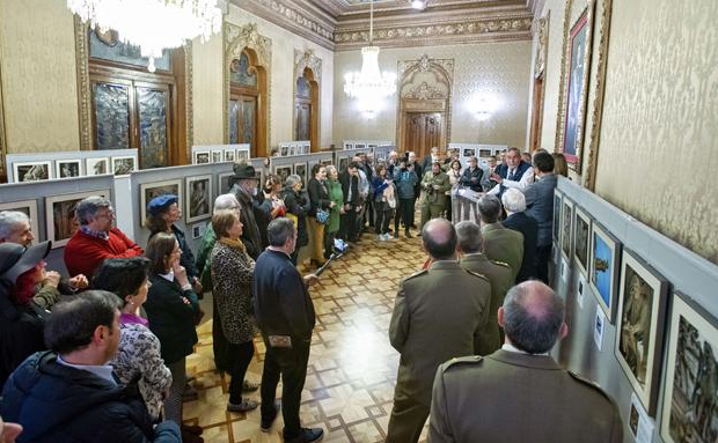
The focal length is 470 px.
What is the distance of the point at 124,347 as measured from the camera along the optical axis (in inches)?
81.9

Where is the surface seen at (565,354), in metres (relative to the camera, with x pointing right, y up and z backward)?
(1.59, -1.03, -3.62)

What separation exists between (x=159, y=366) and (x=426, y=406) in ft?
4.68

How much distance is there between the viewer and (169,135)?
943 cm

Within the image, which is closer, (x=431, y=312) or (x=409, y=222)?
(x=431, y=312)

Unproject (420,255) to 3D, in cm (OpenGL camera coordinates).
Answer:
(113, -61, -855)

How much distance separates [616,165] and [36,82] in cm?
733

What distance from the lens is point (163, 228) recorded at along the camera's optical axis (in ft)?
12.3

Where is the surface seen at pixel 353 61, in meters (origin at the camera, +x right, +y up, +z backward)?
(-0.17, 5.09, -14.94)

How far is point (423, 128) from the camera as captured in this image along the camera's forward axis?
48.4 ft

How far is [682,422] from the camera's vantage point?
1408 millimetres

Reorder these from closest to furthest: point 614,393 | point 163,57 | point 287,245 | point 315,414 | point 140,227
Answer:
point 614,393 < point 287,245 < point 315,414 < point 140,227 < point 163,57

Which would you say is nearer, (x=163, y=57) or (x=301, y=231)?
(x=301, y=231)

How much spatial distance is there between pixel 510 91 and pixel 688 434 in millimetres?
13179

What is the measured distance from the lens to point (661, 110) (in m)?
2.15

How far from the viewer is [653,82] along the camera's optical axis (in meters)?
2.27

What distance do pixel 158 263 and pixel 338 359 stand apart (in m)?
2.36

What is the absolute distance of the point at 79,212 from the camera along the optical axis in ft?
10.3

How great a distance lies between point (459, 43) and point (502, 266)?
1214 cm

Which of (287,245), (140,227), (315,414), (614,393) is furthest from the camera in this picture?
(140,227)

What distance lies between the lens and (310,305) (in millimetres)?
3141

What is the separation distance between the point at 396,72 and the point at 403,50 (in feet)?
2.20

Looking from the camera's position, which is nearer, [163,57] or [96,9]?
[96,9]
